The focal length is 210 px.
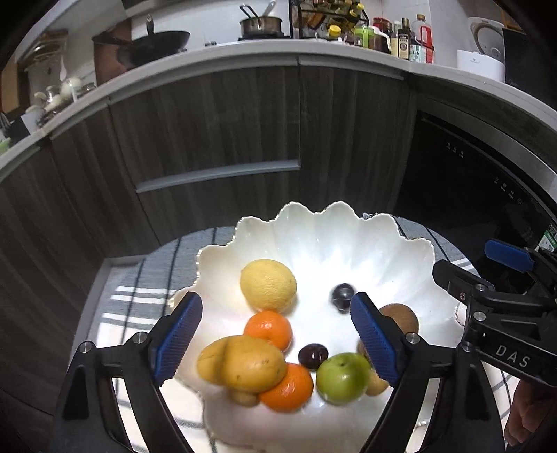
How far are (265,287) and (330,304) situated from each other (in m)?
0.09

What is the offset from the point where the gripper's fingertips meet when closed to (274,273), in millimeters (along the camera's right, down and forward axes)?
(-2, 0, 73)

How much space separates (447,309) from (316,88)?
602 mm

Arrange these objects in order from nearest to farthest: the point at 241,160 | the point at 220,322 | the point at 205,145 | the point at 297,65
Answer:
the point at 220,322 < the point at 297,65 < the point at 205,145 < the point at 241,160

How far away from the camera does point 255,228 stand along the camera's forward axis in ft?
0.82

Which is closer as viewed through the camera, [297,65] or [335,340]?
[335,340]

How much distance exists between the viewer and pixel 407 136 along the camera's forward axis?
0.58m

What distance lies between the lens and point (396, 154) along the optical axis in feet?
2.14

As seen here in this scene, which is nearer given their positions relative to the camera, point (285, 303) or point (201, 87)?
point (285, 303)

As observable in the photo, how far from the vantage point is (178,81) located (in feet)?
1.42

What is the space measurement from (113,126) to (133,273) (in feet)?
1.74

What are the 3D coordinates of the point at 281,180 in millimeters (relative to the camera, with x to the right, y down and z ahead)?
(17, -185, 693)

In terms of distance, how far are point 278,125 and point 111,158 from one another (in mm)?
570

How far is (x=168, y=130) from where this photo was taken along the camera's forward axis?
52.6 cm

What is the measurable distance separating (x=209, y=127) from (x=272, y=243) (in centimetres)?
47.5

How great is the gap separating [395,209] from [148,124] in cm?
94.4

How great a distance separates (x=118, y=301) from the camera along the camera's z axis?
9.44 inches

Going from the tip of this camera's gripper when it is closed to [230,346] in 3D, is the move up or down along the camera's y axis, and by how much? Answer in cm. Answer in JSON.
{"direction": "down", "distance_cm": 4.8}

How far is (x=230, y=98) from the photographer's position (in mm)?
496

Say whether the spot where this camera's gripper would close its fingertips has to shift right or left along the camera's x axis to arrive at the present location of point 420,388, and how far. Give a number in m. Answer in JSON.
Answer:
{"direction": "right", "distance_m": 0.047}

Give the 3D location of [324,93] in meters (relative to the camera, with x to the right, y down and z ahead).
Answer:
(0.141, -0.411, 0.507)

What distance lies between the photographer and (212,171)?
2.116 feet

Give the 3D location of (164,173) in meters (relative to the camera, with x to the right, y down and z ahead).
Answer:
(-0.369, -0.208, 0.618)

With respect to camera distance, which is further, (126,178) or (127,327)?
(126,178)

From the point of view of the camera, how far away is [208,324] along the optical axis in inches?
7.44

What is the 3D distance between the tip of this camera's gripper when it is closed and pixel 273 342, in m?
0.07

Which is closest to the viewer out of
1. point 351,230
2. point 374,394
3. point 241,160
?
point 374,394
